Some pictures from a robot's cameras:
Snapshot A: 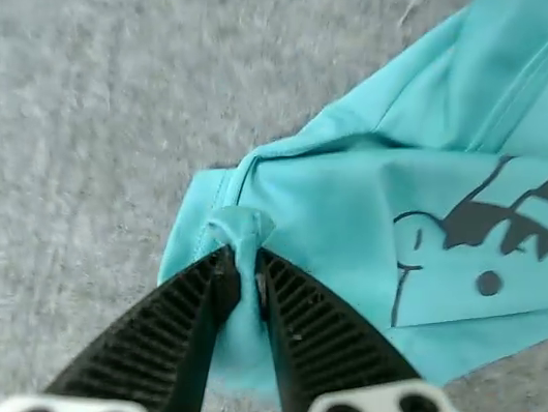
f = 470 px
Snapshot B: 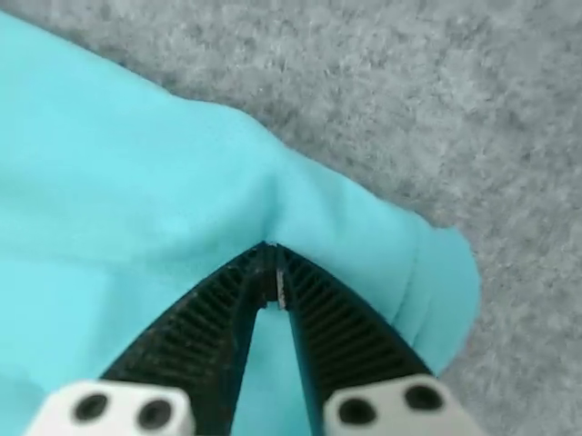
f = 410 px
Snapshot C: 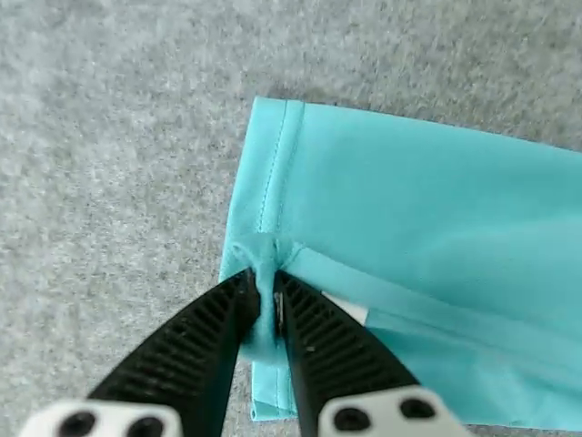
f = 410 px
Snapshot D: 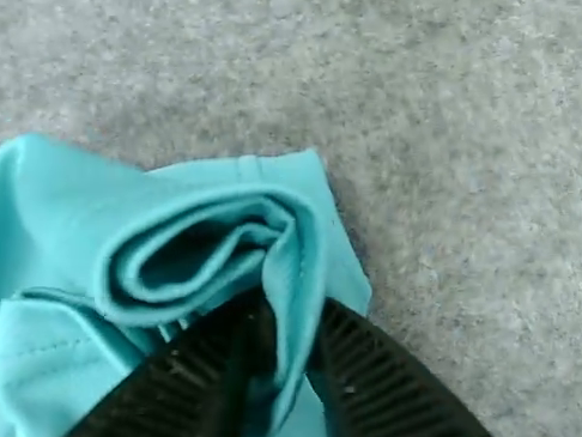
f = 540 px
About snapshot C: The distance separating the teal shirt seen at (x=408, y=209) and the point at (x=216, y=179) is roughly 78 mm.
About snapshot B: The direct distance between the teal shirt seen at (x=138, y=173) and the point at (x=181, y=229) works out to 20 mm.
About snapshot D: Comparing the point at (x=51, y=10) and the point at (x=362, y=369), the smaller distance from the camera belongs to the point at (x=362, y=369).
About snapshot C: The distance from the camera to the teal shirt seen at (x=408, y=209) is 165 mm.
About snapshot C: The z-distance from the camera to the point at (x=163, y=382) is 83 mm.
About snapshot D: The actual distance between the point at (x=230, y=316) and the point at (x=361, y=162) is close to 95 mm.
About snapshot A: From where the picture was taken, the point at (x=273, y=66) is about 192 mm away.
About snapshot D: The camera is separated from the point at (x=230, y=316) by 118 mm.
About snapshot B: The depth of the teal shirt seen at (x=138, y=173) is 120 mm.
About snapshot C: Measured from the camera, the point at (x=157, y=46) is 165 mm away.
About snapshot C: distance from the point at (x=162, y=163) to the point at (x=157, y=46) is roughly 46 mm
